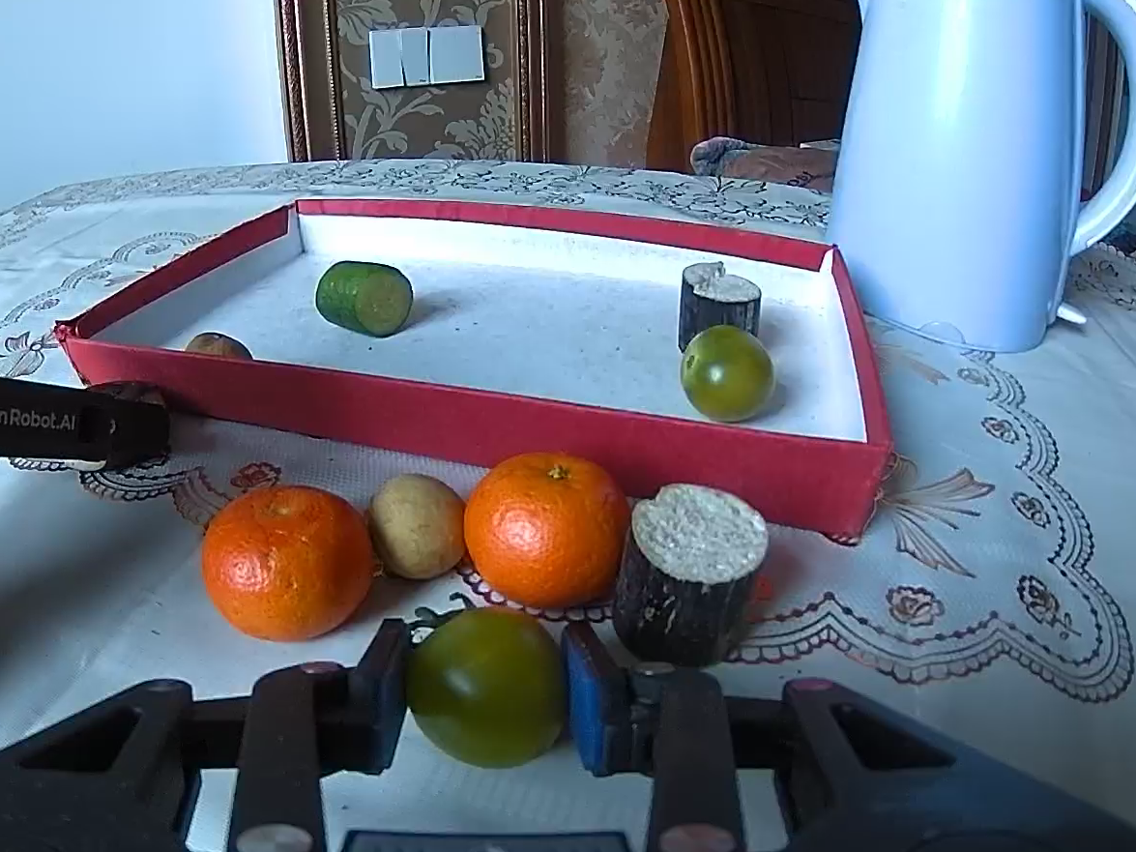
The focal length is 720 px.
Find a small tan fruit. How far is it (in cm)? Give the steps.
Position in the image: (416, 526)
Opposite edges: (415, 474), (418, 580)
Apparent size = √((418 - 415)² + (580 - 474)²) = 106 px
True size ≈ 2.9 cm
Distance = focal length · true size / apparent size = 720 · 2.9 / 106 = 19.7 cm
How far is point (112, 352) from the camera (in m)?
0.26
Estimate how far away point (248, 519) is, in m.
0.17
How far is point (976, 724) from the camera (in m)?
0.14
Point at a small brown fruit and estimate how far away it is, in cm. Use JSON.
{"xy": [217, 345], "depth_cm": 26.4}
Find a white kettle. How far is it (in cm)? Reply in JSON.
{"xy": [963, 131], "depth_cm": 27.6}
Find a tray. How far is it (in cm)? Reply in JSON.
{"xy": [468, 424], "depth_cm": 22.3}
